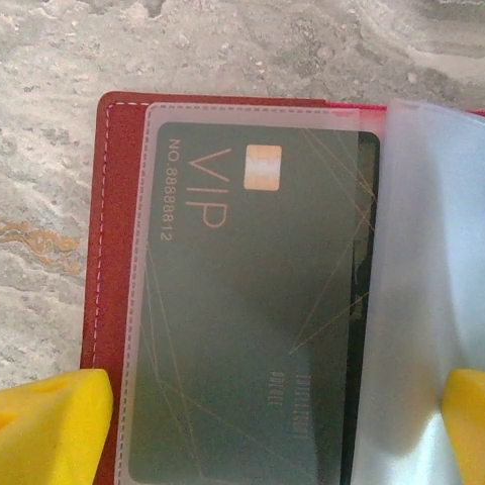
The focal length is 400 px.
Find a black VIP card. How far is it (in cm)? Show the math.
Location: (247, 384)
Edges: (143, 297), (365, 318)
Apparent span = √((365 - 143)² + (318 - 297)²) = 223 px
Physical span ≈ 5.5 cm
Distance = focal length · physical span / apparent span = 400 · 5.5 / 223 = 9.9 cm
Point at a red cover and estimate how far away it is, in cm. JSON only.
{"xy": [120, 110], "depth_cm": 10.6}
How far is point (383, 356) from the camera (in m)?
0.092
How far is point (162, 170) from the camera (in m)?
0.101
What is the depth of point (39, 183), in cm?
10.7
